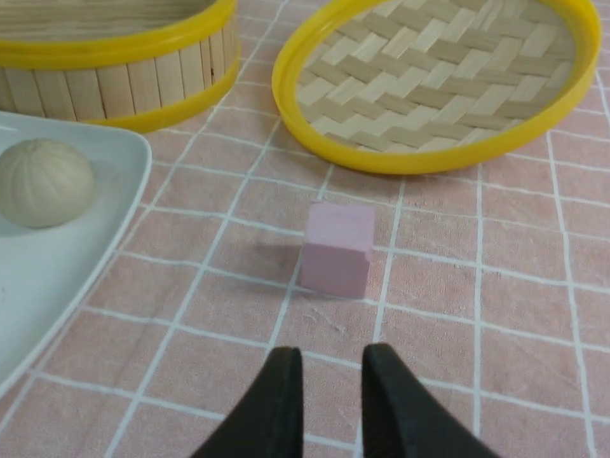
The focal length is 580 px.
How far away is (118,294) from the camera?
11.48 inches

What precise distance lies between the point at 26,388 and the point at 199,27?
0.253m

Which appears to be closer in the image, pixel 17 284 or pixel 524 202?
pixel 17 284

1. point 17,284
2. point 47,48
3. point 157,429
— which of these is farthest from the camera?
point 47,48

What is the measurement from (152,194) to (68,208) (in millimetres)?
54

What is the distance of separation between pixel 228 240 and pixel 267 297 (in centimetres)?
4.8

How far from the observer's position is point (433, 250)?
12.69 inches

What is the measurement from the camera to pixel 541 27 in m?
0.411

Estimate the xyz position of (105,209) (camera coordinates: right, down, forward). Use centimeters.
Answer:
(-11.2, -1.1, 32.7)

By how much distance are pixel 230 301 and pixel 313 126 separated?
0.166 meters

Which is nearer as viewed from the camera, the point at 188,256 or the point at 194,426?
the point at 194,426

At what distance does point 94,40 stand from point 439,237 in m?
0.238

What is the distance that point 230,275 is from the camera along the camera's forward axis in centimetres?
30.3

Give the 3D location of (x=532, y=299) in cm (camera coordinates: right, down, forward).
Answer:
(11.7, 3.7, 29.8)

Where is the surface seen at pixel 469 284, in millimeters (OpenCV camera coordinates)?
(87, 29, 304)

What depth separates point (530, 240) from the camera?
0.332 m

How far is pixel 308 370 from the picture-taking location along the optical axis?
26.1 centimetres

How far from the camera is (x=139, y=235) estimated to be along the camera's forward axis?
0.324 m

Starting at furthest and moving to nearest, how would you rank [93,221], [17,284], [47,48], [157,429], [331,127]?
[331,127], [47,48], [93,221], [17,284], [157,429]

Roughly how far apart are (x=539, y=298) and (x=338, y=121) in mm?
184

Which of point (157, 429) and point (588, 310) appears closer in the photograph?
point (157, 429)

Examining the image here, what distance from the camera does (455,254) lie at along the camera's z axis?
320 mm

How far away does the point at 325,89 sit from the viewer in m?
0.436
